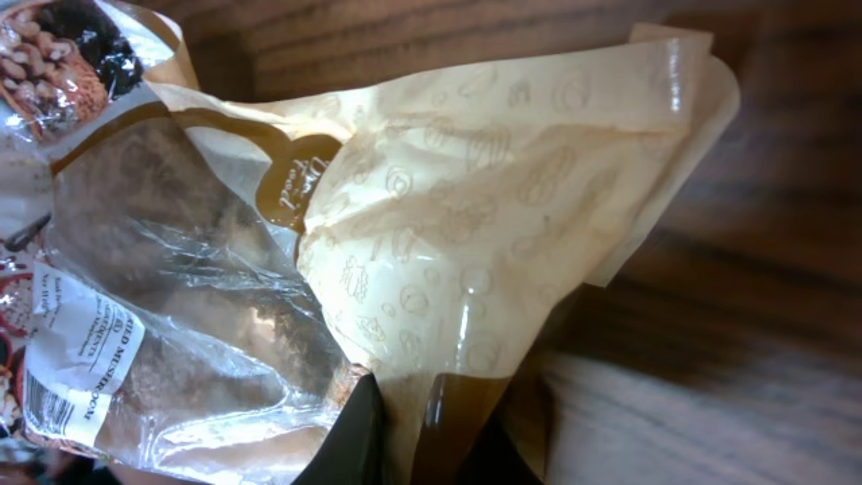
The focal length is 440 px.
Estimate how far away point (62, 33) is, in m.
0.111
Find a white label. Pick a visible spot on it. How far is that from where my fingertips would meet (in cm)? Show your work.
Where the fingertips would meet: pixel (426, 401), depth: about 9.5 cm
White label: pixel (82, 349), depth: about 11.3 cm
Forward = object depth - fingertip depth = 11.3 - 9.5 = 1.8 cm
Right of the fingertips: about -9.0 cm
Down from the fingertips: about -0.6 cm
Distance = sqrt(forward^2 + right^2 + down^2) = sqrt(1.8^2 + (-9.0)^2 + (-0.6)^2) = 9.2 cm
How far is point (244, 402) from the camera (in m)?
0.114
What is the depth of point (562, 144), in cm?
7.0
